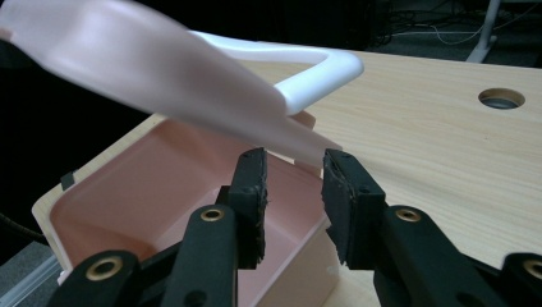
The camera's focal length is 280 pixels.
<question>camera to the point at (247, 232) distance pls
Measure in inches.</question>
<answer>3.0 inches</answer>
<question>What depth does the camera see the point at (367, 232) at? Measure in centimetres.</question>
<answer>7.4 centimetres</answer>
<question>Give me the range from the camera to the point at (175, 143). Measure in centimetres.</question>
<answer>31.0 centimetres</answer>
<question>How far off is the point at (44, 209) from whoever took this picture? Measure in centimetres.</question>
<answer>44.8 centimetres</answer>
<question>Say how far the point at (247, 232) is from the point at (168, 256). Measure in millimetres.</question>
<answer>21 millimetres</answer>
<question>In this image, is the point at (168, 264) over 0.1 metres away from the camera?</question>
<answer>no</answer>
